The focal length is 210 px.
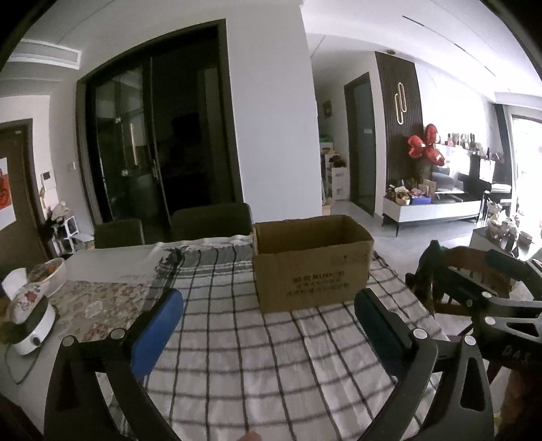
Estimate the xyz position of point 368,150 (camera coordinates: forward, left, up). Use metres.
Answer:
(2.723, -1.496, 1.208)

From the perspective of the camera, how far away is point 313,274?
0.382 meters

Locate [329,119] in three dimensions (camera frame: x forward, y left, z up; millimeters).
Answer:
(3762, -1268, 2313)

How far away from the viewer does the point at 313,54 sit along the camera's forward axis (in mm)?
2050

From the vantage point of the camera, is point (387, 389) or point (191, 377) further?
point (191, 377)

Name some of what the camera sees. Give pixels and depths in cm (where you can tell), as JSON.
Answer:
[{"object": "checked tablecloth", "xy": [237, 355], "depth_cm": 32.7}, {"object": "brown cardboard box", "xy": [311, 268], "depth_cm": 37.6}, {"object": "bowl", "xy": [51, 270]}, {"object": "white appliance", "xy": [30, 326]}, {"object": "floral mat", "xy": [102, 306], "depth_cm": 44.3}]

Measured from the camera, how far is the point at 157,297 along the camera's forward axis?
0.488 m

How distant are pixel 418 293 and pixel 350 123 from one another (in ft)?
11.008

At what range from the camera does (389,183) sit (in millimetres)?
2306

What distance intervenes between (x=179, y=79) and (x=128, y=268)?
1.568m

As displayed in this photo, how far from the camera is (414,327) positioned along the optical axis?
0.311m

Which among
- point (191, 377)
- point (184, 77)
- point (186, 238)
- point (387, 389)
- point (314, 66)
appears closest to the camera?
point (387, 389)

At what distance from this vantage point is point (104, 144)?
137.2 centimetres

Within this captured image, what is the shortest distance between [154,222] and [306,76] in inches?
69.64

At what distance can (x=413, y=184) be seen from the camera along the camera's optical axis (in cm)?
217.5

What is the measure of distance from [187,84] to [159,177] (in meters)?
0.838

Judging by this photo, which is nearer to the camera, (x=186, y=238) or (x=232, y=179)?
(x=186, y=238)

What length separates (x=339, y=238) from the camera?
1.692 feet
